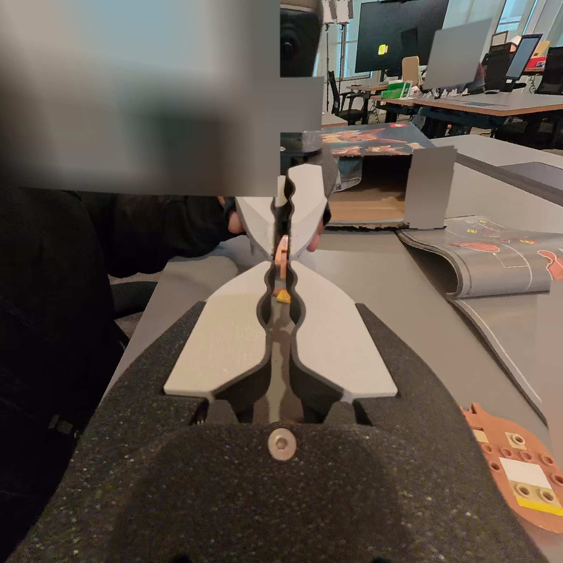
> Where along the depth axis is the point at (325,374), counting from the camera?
2.7 in.
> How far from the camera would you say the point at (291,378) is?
3.1 in.
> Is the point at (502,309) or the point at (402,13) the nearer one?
The point at (502,309).
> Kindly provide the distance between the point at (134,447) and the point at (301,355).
1.8 in.
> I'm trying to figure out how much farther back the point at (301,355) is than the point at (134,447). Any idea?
0.9 in.
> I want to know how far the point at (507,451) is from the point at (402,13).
265.9 in.
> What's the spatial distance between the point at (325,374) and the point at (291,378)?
0.6 in.
